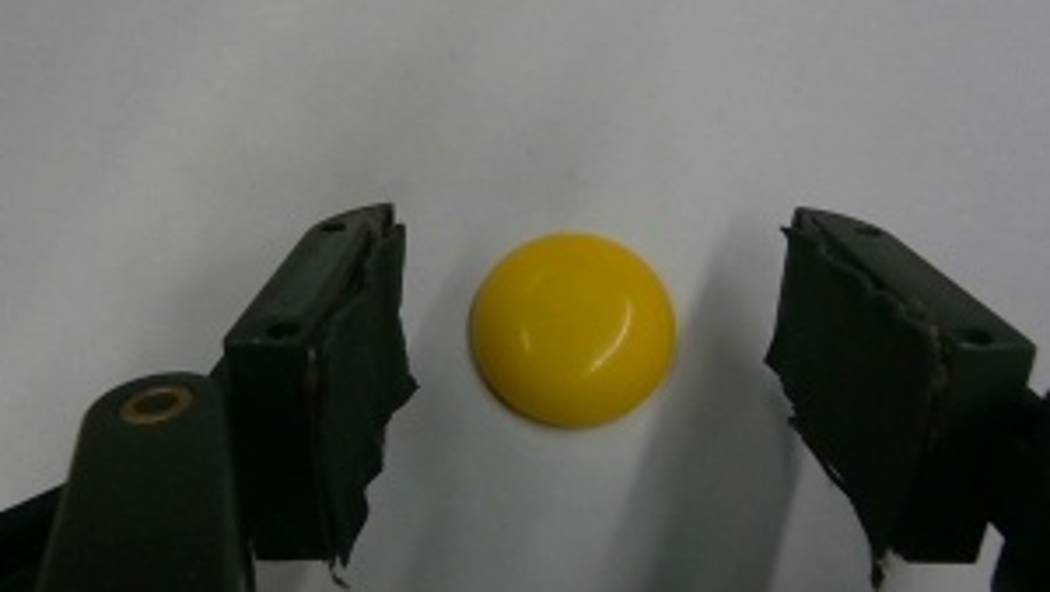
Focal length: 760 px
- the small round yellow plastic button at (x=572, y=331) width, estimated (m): 0.030
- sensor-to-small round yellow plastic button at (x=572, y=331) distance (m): 0.108
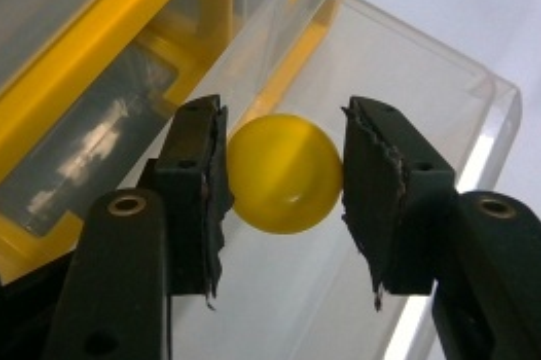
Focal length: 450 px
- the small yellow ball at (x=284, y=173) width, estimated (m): 0.024
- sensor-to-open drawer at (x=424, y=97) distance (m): 0.142
